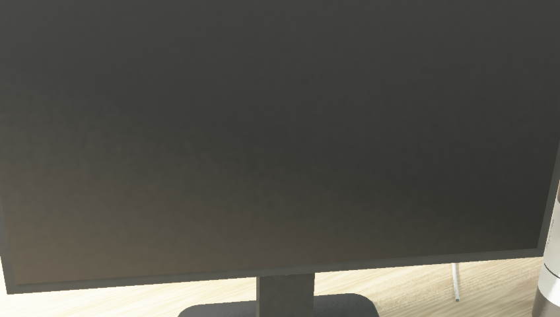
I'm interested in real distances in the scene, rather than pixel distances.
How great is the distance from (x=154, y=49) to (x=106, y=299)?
1.188 ft

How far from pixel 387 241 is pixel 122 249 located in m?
0.249

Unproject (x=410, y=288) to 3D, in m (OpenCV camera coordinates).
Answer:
(0.154, 0.153, 0.865)

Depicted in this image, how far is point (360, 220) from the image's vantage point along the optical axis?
691 millimetres

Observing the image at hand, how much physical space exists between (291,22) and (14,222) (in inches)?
11.60

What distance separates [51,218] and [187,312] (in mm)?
220

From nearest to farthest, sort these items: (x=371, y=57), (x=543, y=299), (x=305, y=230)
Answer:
1. (x=371, y=57)
2. (x=305, y=230)
3. (x=543, y=299)

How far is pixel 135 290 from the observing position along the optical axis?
84.9 centimetres

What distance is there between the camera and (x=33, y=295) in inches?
32.96

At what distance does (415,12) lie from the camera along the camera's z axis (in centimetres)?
60.7

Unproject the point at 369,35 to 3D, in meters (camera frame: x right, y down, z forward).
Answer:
(0.074, -0.102, 0.610)

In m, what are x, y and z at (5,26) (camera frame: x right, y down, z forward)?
(-0.210, -0.101, 0.562)

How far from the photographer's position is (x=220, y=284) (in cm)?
86.4

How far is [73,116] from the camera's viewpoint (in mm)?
603

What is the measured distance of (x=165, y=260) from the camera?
67.8 centimetres

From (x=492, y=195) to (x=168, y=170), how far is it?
307 millimetres

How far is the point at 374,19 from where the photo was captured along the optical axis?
60.4cm

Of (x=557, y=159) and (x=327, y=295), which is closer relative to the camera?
(x=557, y=159)

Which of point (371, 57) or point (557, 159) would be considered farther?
point (557, 159)

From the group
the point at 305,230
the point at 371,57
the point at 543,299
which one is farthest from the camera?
the point at 543,299

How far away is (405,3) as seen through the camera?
1.976 feet

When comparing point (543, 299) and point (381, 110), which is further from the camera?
point (543, 299)

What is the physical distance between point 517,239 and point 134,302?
0.421m
